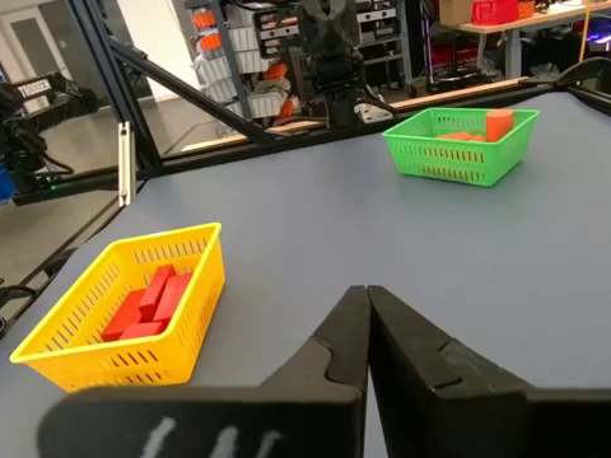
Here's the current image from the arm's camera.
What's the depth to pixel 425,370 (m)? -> It's 0.06 meters away.
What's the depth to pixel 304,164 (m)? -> It's 0.63 meters away.
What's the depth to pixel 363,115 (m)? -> It's 0.72 meters away.
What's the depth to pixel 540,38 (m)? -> It's 2.61 meters away.
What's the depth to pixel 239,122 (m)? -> It's 0.71 meters away.
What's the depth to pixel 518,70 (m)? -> It's 2.44 meters away.
